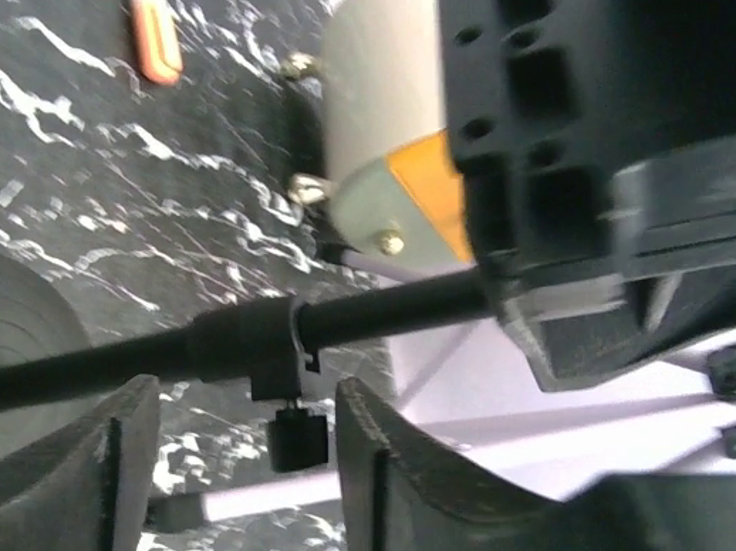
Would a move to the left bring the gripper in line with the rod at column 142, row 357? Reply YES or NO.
YES.

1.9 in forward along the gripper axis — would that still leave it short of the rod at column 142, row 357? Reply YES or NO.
NO.

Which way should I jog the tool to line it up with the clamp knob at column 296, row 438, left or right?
Right.

